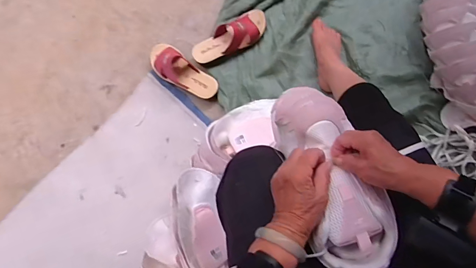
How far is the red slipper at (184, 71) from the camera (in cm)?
91.9
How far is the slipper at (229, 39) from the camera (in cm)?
94.5
